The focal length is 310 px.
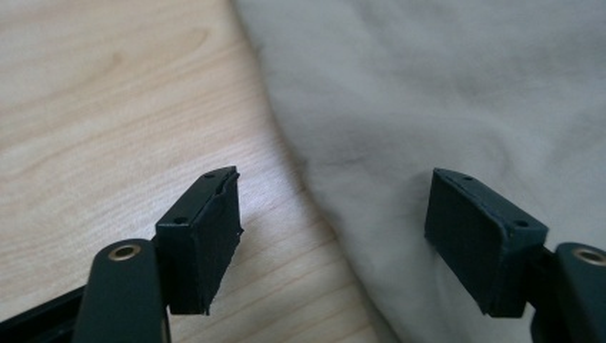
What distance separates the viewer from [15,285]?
0.337ft

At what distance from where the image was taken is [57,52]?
146 mm

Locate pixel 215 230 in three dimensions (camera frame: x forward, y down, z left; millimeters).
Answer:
(75, 14, 21)

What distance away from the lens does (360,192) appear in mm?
99

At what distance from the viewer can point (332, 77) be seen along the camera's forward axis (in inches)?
4.85

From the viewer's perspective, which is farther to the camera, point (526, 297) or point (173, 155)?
point (173, 155)

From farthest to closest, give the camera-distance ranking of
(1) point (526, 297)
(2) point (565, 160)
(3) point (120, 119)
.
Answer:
(3) point (120, 119) > (2) point (565, 160) > (1) point (526, 297)

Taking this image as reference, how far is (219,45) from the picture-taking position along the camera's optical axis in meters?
0.15

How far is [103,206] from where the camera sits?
115mm

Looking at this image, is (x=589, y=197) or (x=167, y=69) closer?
(x=589, y=197)

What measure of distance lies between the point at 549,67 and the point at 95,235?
7.80 inches

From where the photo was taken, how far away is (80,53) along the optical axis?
14.6 cm

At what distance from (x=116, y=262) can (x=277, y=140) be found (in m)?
0.08

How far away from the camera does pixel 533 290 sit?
6.5cm

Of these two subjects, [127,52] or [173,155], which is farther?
[127,52]

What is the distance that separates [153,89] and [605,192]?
0.582 feet

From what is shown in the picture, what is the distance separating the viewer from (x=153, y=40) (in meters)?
0.15

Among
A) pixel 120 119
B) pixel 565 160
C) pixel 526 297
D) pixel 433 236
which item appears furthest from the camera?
pixel 120 119

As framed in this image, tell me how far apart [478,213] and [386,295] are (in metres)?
0.03

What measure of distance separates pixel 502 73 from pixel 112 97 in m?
0.17

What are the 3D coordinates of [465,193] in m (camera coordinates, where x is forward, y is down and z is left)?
(0.078, 0.005, -0.041)

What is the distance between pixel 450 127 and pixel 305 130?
0.05 m

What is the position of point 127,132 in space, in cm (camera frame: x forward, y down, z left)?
(12.8, -1.7, 7.3)
